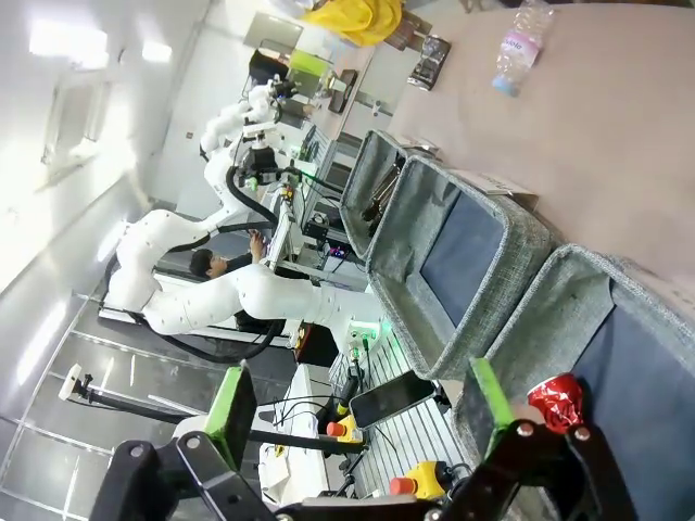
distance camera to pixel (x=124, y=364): 301 cm
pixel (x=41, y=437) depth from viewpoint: 212 cm
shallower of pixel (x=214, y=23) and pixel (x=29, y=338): Pixel (x=29, y=338)
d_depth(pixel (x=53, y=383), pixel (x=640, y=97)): 220 cm
